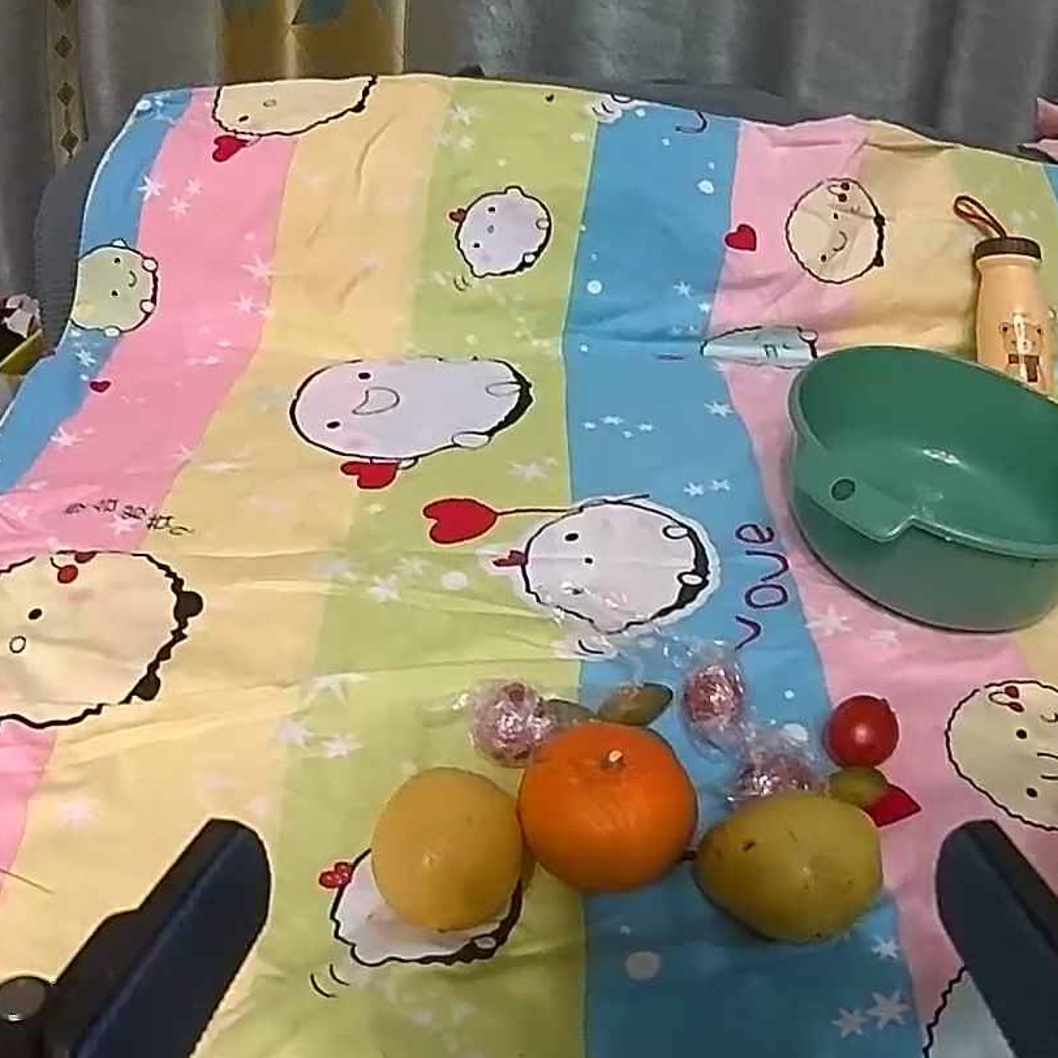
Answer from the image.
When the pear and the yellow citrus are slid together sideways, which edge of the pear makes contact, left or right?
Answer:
left
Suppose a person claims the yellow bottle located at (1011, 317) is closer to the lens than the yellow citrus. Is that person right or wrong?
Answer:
wrong
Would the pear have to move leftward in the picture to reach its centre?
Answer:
yes
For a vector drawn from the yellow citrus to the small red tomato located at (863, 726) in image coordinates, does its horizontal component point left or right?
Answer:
right
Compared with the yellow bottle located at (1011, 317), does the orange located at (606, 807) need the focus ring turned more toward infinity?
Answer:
no
